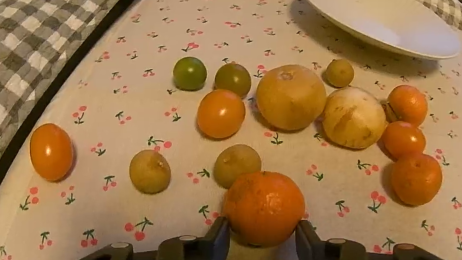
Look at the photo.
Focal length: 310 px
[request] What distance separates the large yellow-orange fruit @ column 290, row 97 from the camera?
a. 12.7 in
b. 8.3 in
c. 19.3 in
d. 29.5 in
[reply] b. 8.3 in
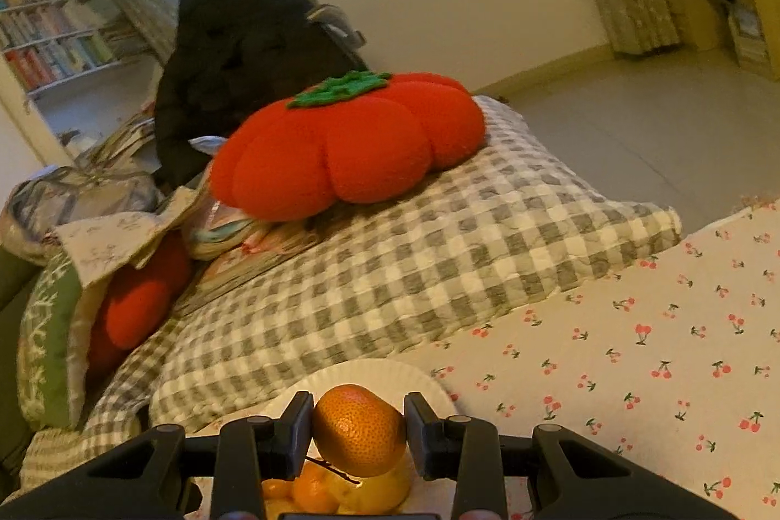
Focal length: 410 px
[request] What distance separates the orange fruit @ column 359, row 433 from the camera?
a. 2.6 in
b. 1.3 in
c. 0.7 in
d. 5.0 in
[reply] d. 5.0 in
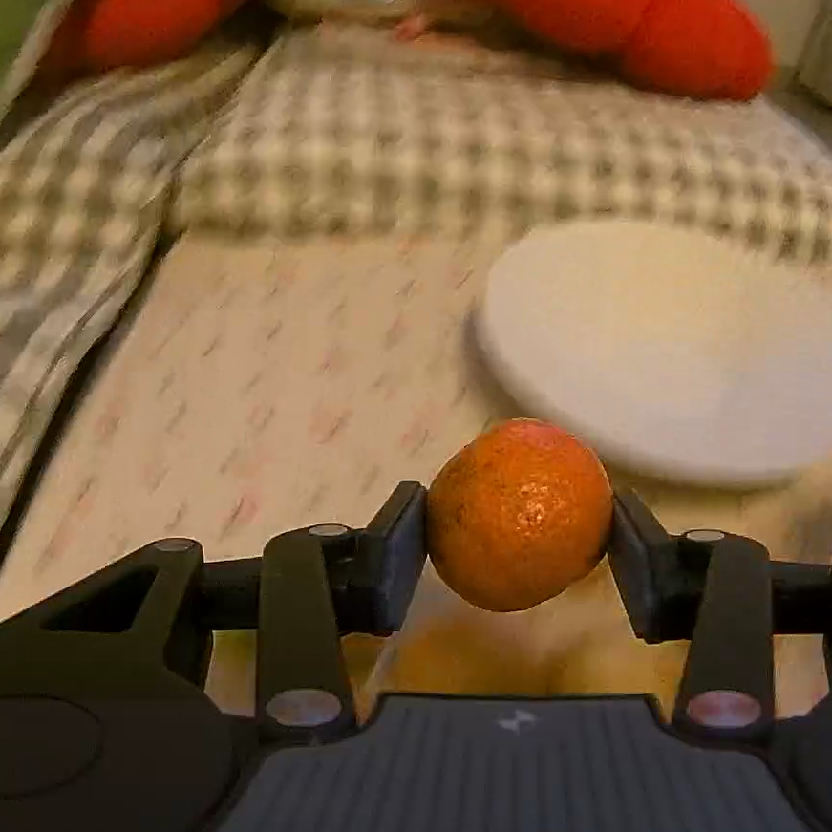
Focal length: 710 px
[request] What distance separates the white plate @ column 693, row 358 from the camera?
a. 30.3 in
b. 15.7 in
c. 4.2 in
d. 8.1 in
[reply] b. 15.7 in
